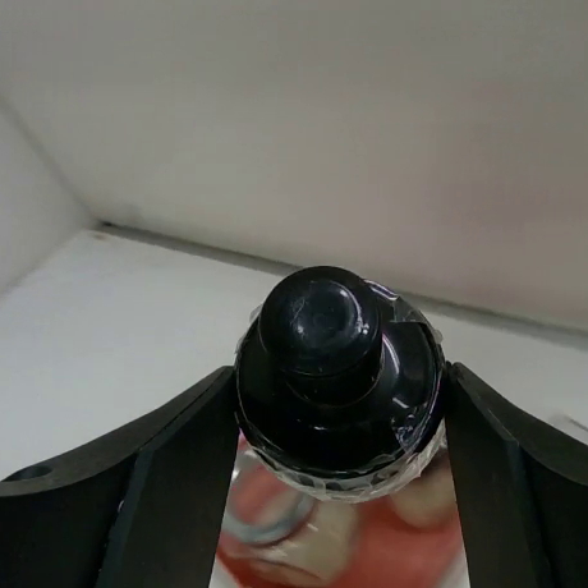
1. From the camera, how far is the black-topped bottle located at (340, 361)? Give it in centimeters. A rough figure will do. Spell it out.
eleven centimetres
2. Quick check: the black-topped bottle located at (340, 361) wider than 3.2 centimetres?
yes
